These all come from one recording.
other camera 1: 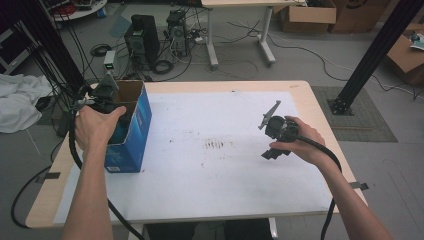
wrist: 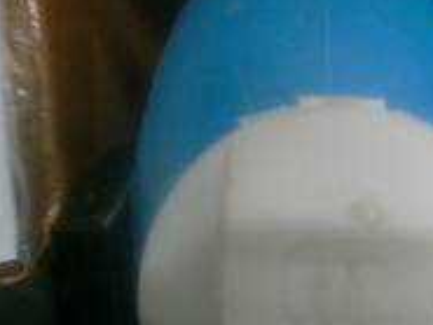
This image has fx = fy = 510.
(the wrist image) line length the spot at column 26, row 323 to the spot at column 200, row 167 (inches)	1
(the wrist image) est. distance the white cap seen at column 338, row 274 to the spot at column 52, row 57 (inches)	2
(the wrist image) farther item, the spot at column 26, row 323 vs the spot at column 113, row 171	spot at column 113, row 171
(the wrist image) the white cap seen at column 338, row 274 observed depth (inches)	2
